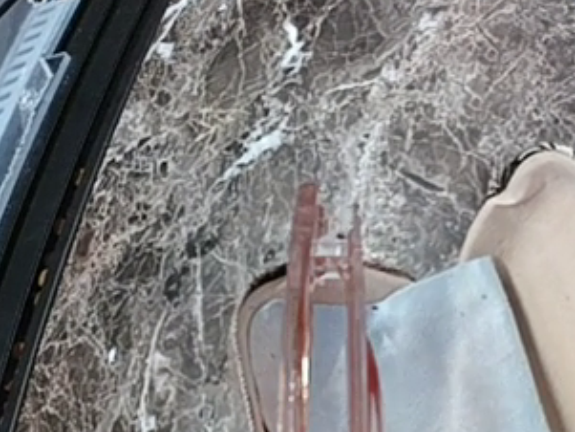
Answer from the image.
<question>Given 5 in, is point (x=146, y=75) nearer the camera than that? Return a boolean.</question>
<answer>false</answer>
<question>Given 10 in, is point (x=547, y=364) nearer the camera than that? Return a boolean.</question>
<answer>true</answer>
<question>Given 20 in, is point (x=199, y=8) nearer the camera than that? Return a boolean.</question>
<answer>true</answer>
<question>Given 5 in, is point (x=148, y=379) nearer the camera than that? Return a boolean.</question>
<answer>false</answer>
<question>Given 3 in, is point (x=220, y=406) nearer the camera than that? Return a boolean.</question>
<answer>false</answer>
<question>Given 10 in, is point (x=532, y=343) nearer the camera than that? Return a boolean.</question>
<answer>true</answer>
